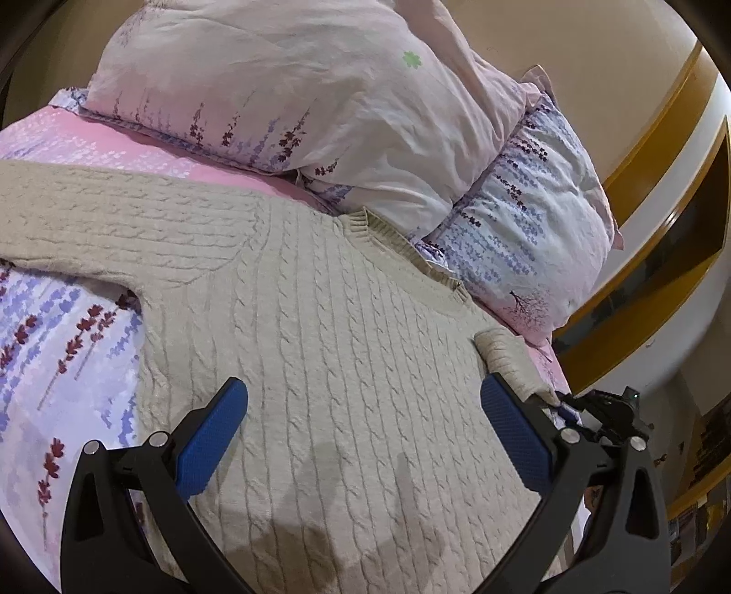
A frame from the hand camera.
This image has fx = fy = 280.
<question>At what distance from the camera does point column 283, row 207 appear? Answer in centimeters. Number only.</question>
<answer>25.1</answer>
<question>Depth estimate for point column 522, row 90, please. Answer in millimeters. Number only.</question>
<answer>276</answer>
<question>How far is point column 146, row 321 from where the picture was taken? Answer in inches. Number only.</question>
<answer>4.2</answer>
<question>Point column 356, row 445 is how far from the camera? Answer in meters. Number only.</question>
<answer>0.144</answer>
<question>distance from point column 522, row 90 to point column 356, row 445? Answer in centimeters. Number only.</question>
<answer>46.8</answer>
